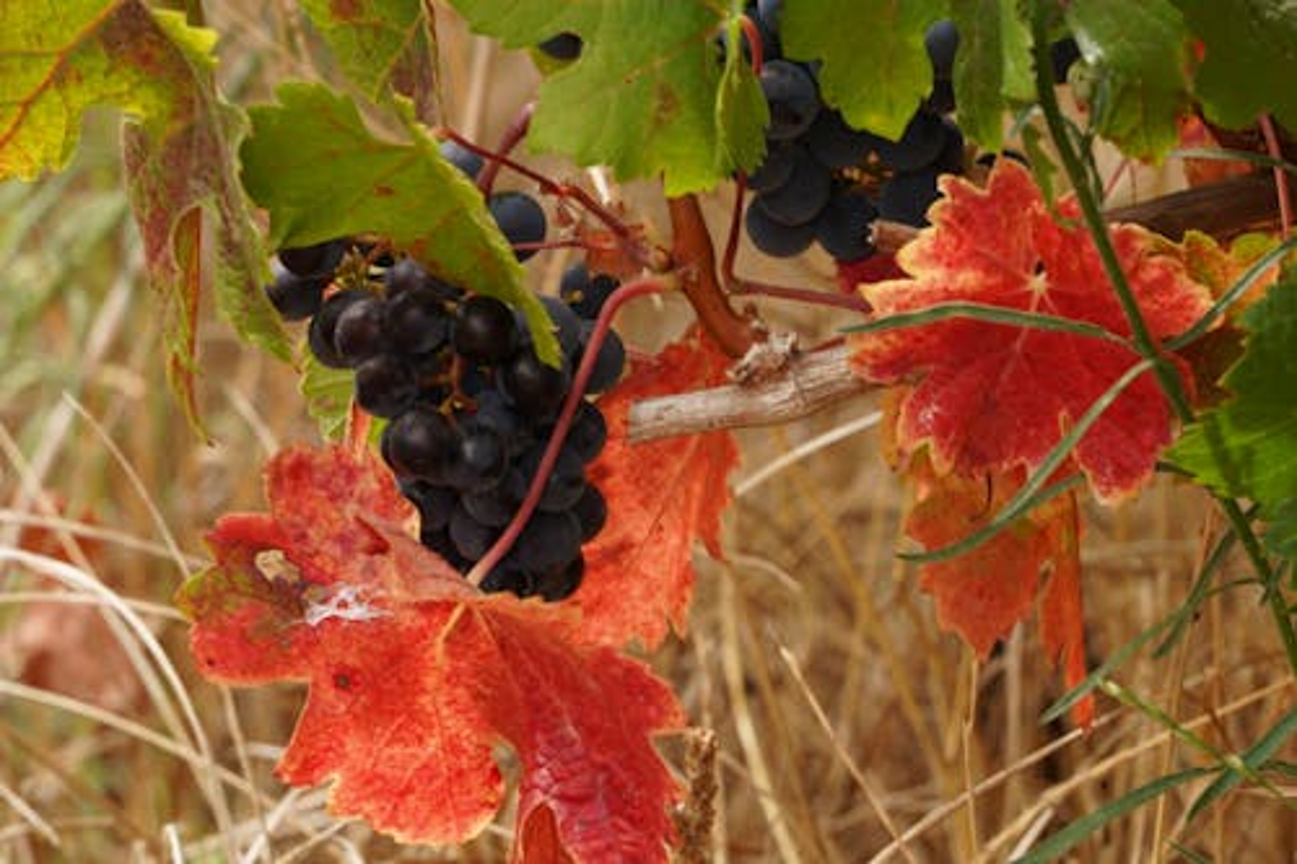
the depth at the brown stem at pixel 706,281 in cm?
It's 60.4 cm away.

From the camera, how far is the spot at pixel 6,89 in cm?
56.6 cm from the camera.

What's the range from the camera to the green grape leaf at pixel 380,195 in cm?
It's roughly 55.0 cm from the lens.

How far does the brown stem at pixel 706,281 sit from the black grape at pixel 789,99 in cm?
About 4.4 cm.

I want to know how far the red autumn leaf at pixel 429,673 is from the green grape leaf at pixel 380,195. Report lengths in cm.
roughly 10.2 cm

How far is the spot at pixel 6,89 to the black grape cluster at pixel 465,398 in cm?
That's roughly 10.6 cm.

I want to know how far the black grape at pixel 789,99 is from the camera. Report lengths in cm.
It's roughly 58.1 cm from the lens.

